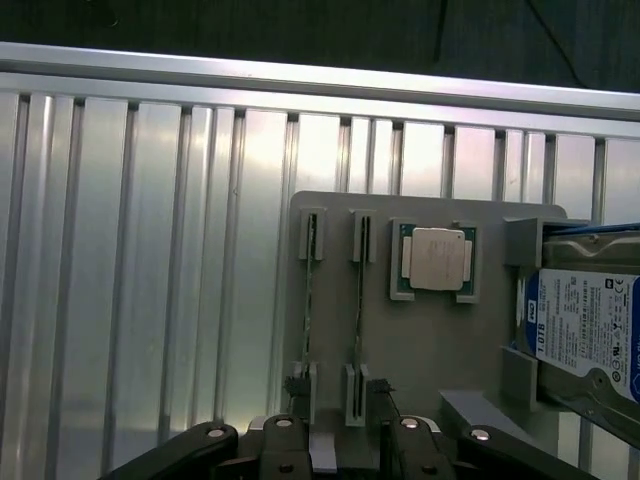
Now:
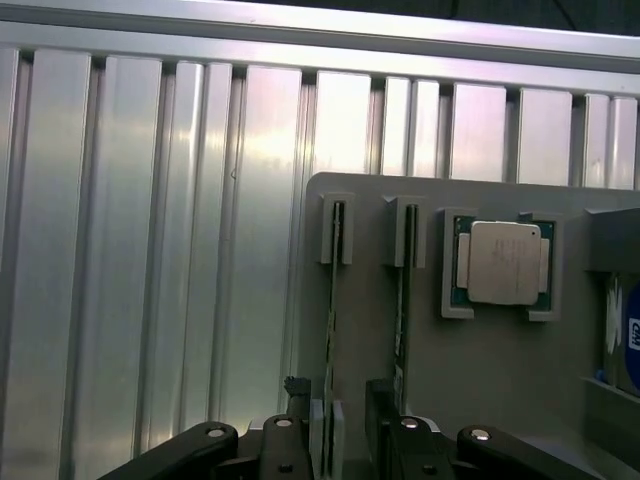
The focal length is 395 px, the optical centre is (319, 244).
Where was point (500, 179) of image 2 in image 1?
[438, 194]
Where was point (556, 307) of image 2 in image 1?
[477, 292]
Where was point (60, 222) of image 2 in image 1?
[104, 227]
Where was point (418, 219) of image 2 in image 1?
[370, 227]
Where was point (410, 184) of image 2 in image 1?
[368, 199]
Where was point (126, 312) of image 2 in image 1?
[154, 295]
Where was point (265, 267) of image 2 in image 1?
[259, 262]
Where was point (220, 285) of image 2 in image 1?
[225, 275]
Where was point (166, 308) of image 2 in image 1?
[184, 292]
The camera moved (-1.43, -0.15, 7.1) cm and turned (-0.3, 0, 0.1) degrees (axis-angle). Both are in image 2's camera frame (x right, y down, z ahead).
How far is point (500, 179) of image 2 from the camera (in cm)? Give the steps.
In image 1: (438, 194)
Lens distortion: small
With the camera's turn undone = (438, 194) rotated by (0.3, 0, -0.1) degrees = (438, 192)
Shift in x = 438 − 500 = -62 px
Pixels from centre = 438 − 319 = 119 px
Depth = (focal length × move right − pixels from centre × move ahead) ÷ shift = (395 × (-1.43) − 119 × 7.1) ÷ (-62) = (-564.85 − 844.9) ÷ (-62) = -1409.75 ÷ (-62) = 22.7 cm
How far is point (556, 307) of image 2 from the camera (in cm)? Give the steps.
In image 1: (477, 292)
Lens distortion: small
With the camera's turn undone = (477, 292) rotated by (0.3, 0, -0.1) degrees = (477, 290)
Shift in x = 477 − 556 = -79 px
Pixels from centre = 477 − 319 = 158 px
Depth = (focal length × move right − pixels from centre × move ahead) ÷ shift = (395 × (-1.43) − 158 × 7.1) ÷ (-79) = (-564.85 − 1121.8) ÷ (-79) = -1686.65 ÷ (-79) = 21.4 cm
